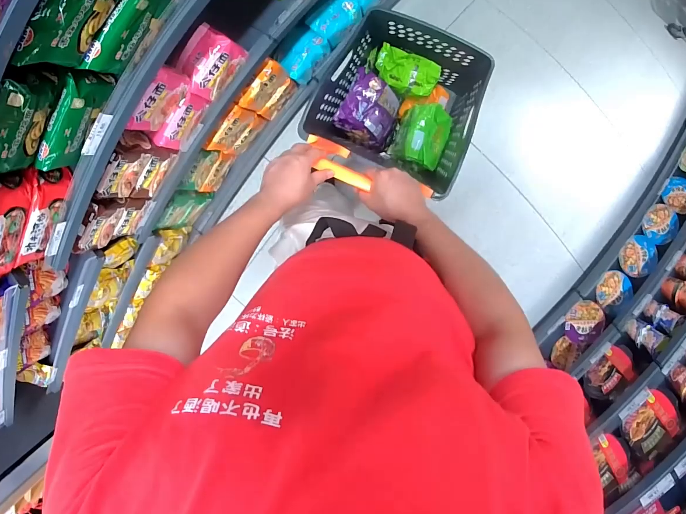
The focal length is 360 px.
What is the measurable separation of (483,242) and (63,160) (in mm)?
1395

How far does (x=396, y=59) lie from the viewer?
0.94 meters

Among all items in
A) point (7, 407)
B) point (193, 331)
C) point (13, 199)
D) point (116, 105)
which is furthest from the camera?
point (7, 407)

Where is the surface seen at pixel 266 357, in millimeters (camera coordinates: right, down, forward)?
(-60, 79, 270)

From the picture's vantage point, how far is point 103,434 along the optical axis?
0.19m

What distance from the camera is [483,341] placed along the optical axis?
0.41m

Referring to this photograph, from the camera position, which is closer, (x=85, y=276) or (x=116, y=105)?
(x=116, y=105)

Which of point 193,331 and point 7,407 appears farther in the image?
point 7,407

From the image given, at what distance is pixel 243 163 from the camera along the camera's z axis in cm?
133.1

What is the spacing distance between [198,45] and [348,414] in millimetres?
895

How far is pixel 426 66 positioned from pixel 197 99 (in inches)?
26.08

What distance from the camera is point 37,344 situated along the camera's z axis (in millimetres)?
912

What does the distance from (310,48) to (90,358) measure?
3.771 ft

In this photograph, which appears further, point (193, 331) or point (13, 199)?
point (13, 199)

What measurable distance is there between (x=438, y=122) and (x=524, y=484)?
96.2 cm

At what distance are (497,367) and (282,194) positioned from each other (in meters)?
0.36

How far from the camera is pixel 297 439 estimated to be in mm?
202

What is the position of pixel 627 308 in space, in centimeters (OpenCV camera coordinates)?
(108.2, 15.9, 102.6)

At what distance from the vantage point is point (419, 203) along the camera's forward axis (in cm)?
55.6

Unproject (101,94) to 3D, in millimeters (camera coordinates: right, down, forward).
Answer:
(-470, -344, 549)

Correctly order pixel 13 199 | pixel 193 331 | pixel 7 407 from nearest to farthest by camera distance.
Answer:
pixel 193 331, pixel 13 199, pixel 7 407

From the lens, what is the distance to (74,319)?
0.93 meters

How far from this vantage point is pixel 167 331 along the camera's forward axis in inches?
12.61
